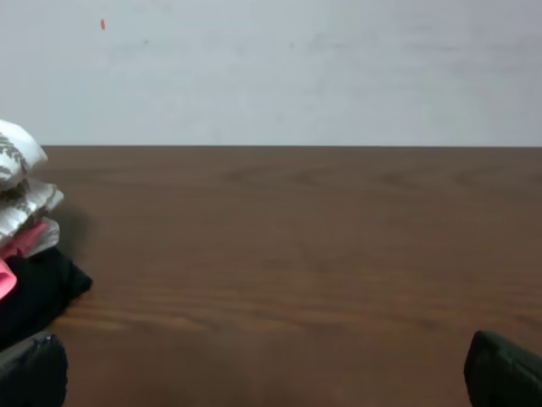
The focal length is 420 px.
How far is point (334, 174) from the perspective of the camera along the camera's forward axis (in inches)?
21.25

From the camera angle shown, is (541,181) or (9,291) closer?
(9,291)

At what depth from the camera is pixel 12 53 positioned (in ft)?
1.81

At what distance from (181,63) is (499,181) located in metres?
0.44

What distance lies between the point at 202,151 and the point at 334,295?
1.055 feet

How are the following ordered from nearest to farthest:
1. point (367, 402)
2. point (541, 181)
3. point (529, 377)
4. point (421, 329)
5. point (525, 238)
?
point (529, 377) < point (367, 402) < point (421, 329) < point (525, 238) < point (541, 181)

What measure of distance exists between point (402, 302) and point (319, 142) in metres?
0.33

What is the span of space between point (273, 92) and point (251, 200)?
184 mm

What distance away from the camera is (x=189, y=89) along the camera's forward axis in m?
0.58

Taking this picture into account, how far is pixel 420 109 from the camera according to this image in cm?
59.9

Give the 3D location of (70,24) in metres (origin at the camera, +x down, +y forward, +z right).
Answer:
(-0.232, 0.535, -0.259)

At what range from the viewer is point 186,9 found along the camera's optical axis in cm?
52.8

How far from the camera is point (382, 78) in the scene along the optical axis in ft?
1.89

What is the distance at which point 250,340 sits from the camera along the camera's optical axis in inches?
12.12

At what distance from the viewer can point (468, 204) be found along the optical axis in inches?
18.96

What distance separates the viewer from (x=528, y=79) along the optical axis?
22.85 inches

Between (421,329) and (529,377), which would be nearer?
(529,377)

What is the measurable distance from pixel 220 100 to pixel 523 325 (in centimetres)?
44.0

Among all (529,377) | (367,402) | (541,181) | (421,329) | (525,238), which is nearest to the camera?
(529,377)

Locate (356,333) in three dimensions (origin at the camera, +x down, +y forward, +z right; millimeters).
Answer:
(97, 315, 64)

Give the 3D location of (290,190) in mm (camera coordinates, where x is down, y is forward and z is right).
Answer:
(-15, 501, 23)

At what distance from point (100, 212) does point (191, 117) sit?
209 mm

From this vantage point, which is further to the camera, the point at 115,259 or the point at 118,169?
the point at 118,169
